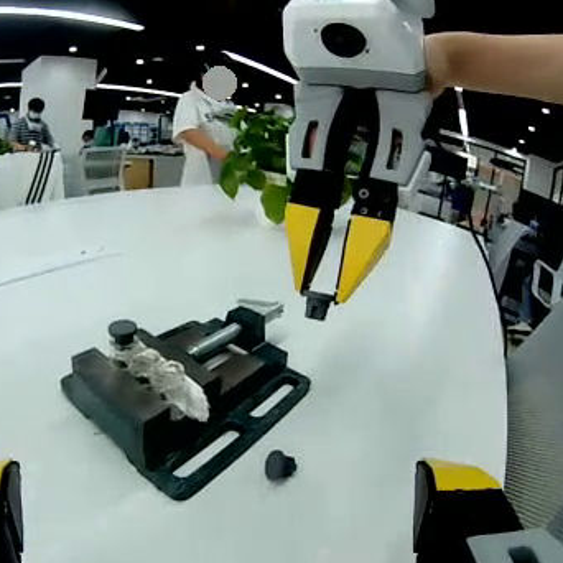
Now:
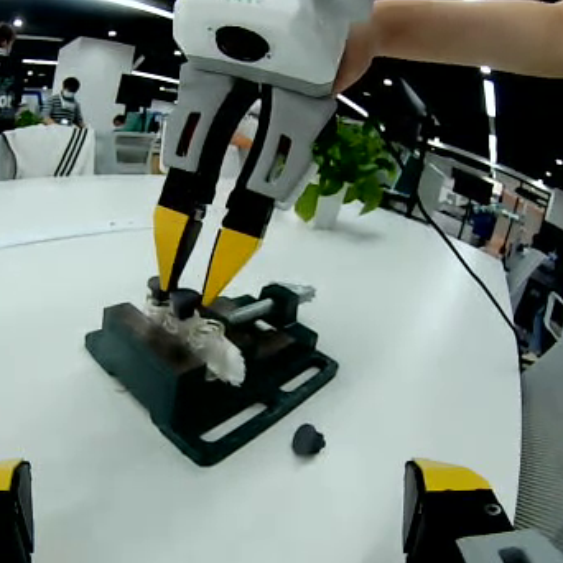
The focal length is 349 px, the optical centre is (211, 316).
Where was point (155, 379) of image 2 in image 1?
[125, 425]
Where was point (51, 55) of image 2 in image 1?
[15, 77]
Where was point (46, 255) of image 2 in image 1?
[20, 295]
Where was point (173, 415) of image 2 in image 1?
[145, 458]
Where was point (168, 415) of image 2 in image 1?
[141, 457]
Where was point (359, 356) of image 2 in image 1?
[334, 367]
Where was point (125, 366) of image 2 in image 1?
[98, 410]
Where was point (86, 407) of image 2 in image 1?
[67, 452]
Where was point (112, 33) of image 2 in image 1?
[73, 49]
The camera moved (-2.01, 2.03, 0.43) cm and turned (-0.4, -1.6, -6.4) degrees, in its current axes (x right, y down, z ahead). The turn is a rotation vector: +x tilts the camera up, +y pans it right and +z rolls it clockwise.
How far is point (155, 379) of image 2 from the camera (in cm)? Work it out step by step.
Same point in image 1: (125, 425)
Lens distortion: too large to triangulate
Depth by eye ≈ 18.2 cm
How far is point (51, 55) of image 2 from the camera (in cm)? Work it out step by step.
Same point in image 1: (15, 77)
Lens distortion: too large to triangulate
Depth by eye ≈ 406.6 cm
